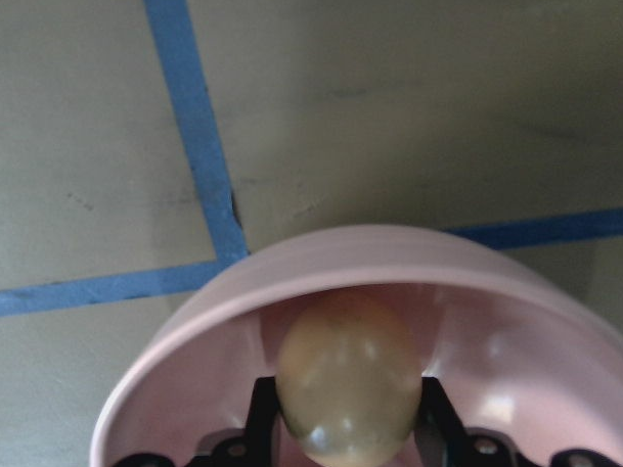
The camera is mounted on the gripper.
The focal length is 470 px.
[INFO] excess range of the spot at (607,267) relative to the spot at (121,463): 4.8 cm
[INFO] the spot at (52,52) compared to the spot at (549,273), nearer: the spot at (52,52)
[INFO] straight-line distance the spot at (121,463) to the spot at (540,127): 13.2 cm
